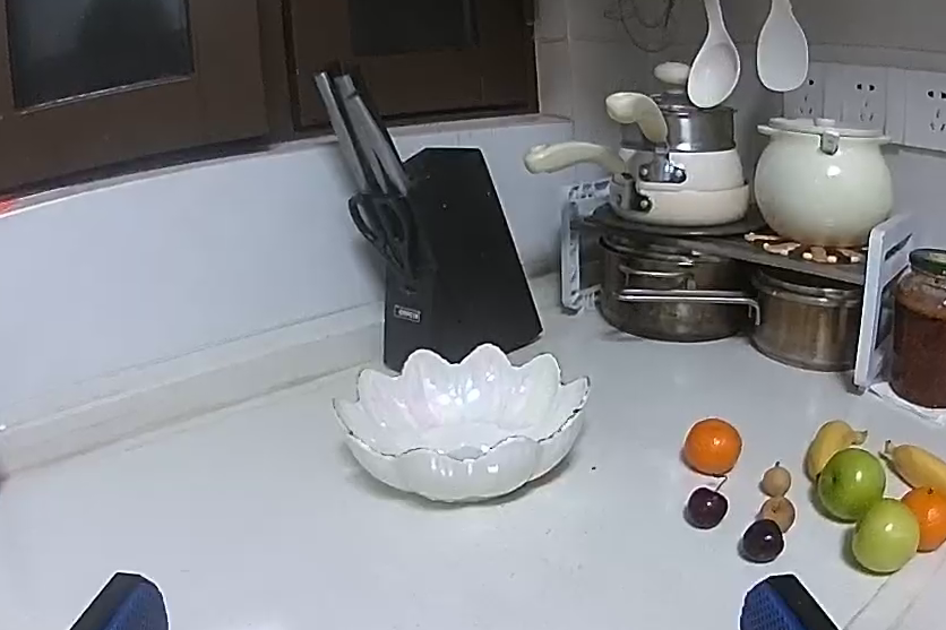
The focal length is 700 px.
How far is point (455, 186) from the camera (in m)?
0.672
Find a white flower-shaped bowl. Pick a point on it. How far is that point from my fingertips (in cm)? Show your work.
Where the fingertips would meet: pixel (452, 563), depth ≈ 13.1 cm
White flower-shaped bowl: pixel (476, 426), depth ≈ 60.3 cm
Ahead = object depth - fingertip depth = 60.3 - 13.1 = 47.2 cm
Right of the fingertips ≈ 2.0 cm
Down from the fingertips ≈ 0.4 cm
Total distance = √(ahead² + right² + down²) = √(47.2² + 2.0² + 0.4²) = 47.2 cm
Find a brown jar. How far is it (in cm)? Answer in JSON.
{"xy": [943, 310], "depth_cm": 54.0}
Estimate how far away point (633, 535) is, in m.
0.466
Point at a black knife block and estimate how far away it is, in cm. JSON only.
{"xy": [464, 294], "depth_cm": 71.9}
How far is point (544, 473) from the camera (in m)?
0.549
